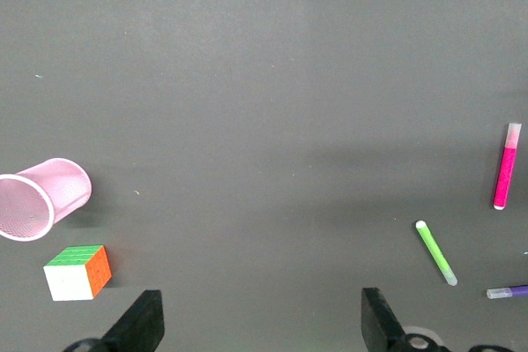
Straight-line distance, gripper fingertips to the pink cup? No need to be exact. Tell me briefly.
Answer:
Measured from the fingertips, the pink cup is 40 cm away.
